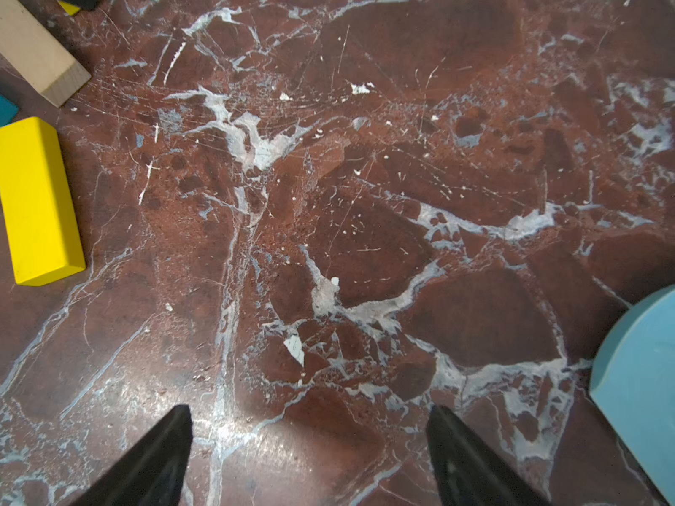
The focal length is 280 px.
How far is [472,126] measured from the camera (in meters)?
0.20

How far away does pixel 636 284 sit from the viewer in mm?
190

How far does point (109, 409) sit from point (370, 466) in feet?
0.49

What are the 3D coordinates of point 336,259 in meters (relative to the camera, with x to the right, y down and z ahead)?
(-0.002, 0.004, 0.174)

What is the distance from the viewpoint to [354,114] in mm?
189

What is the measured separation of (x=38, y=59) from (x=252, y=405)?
0.24 m

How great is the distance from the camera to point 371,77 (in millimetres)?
195

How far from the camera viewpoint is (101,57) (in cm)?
17.9

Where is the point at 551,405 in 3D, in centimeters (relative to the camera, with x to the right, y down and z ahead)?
(11.9, 8.0, 17.3)

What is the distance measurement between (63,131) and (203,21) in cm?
11.7

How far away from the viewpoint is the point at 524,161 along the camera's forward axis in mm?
196

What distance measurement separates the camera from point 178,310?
0.524 feet

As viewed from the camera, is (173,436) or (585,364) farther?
(585,364)

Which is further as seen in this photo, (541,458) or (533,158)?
(533,158)

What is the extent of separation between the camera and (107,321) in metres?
0.15

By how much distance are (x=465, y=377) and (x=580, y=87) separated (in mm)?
194

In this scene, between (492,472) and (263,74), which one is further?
(263,74)

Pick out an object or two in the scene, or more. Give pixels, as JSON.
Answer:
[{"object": "light-blue scoop", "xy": [665, 385]}]
